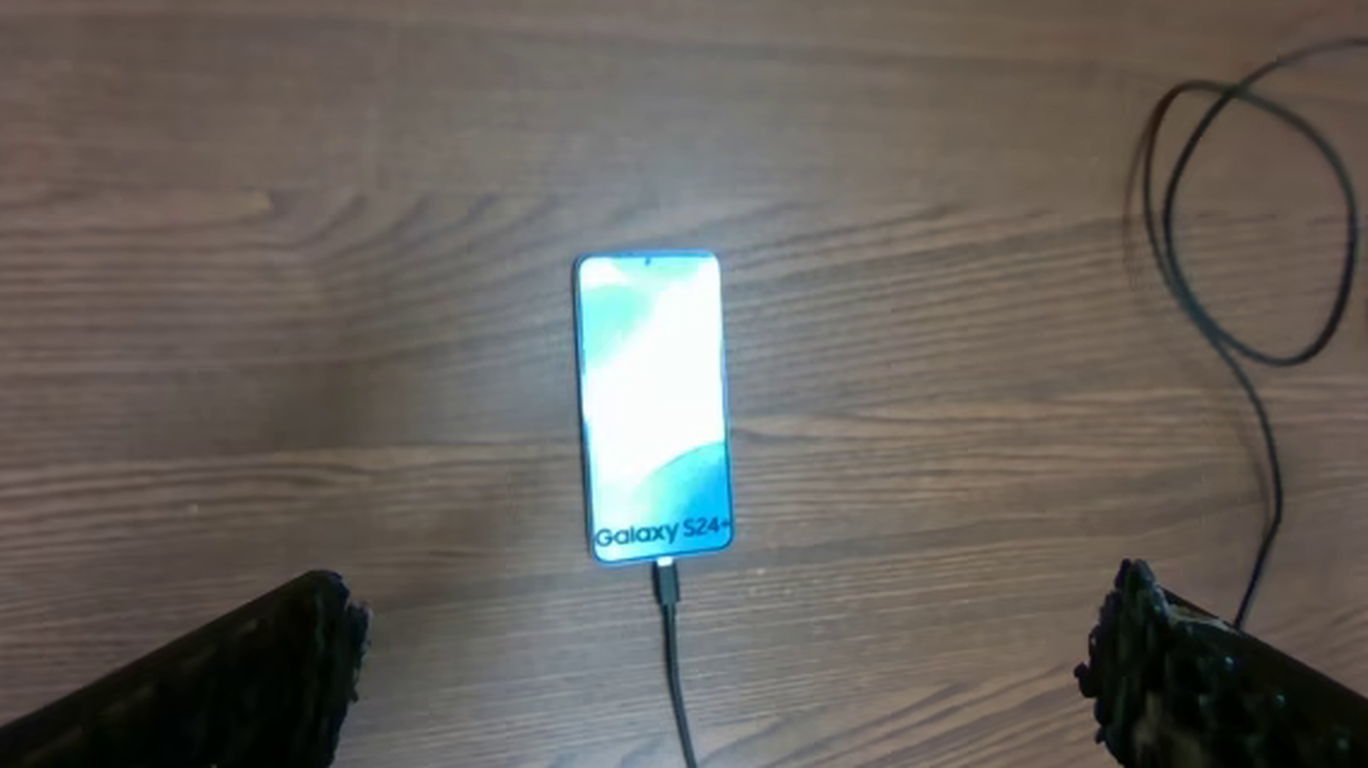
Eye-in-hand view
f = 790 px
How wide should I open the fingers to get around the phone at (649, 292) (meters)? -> About 0.075 m across.
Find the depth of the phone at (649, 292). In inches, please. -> Depth: 16.2 in.
